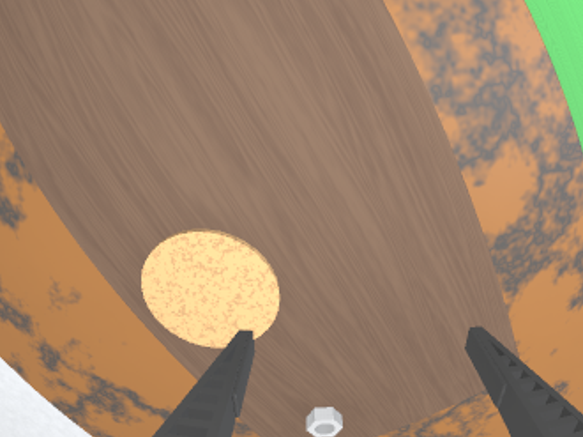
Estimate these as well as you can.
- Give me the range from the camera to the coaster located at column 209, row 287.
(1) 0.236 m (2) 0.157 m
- 1
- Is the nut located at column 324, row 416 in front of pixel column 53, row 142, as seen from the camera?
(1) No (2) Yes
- 1
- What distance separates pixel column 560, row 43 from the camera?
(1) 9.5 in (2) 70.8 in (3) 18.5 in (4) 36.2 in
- 3
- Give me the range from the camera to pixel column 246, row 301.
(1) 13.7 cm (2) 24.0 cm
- 2
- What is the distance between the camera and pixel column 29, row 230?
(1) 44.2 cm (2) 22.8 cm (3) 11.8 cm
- 2
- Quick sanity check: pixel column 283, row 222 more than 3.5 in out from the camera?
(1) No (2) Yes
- 2
